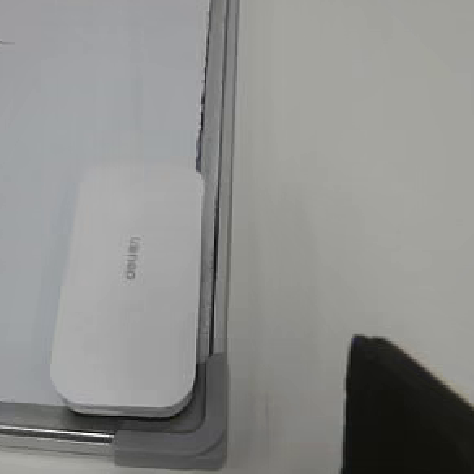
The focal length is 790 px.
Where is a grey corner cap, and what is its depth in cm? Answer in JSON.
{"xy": [205, 439], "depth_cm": 32.2}
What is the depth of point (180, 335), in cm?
33.7
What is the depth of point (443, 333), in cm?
36.2
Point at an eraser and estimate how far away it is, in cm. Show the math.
Position in the image: (130, 286)
Edge pixels: (62, 285), (200, 292)
Span in the image = sqrt((200 - 62)**2 + (292 - 285)**2) = 138 px
Actual span ~ 6.3 cm
Distance from the camera = focal length * actual span / span in the image = 790 * 6.3 / 138 = 36.1 cm
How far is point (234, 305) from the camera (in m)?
0.37
